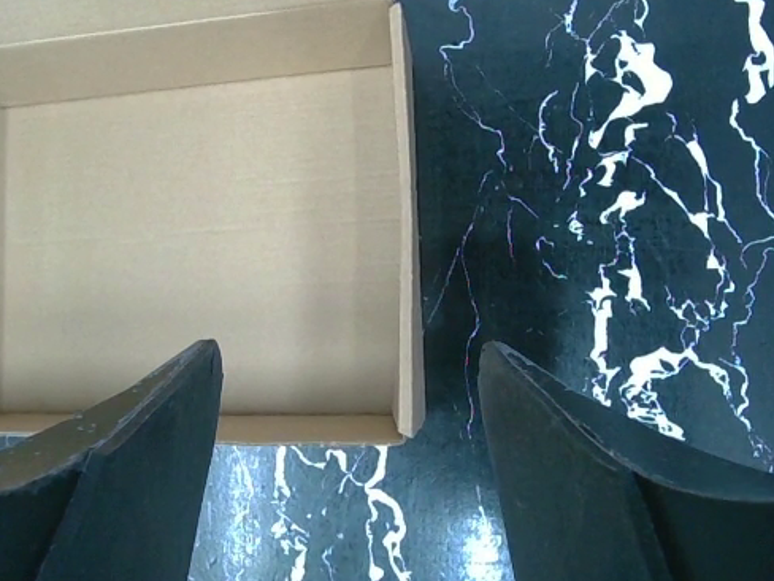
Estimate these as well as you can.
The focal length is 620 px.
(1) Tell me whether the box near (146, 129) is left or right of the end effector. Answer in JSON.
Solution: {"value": "left"}
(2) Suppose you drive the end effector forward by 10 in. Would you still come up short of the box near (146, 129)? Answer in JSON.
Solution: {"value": false}
